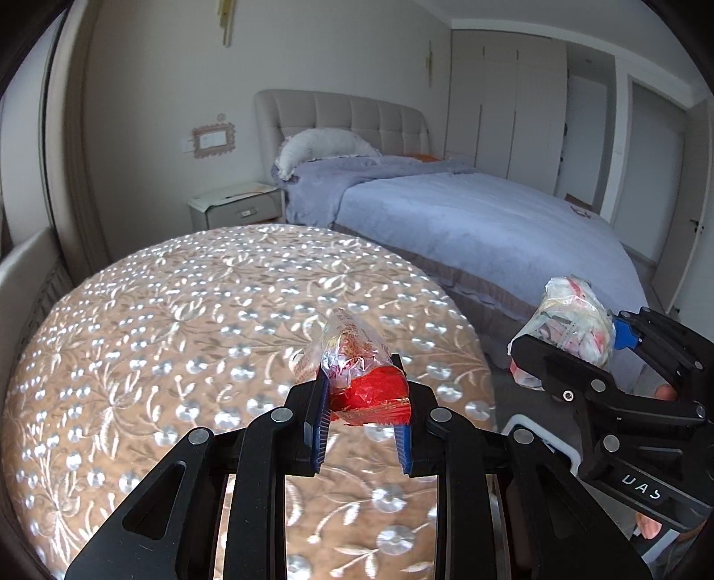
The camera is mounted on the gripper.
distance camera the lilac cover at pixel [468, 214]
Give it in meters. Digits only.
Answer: 0.90
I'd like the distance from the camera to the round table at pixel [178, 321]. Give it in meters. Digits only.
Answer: 0.31
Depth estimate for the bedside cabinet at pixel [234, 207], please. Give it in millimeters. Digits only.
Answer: 1243
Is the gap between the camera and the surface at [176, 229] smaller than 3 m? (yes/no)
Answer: Yes.
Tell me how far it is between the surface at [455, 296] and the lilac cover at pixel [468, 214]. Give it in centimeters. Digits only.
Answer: 30
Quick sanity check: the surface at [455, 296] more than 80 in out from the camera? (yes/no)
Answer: No.
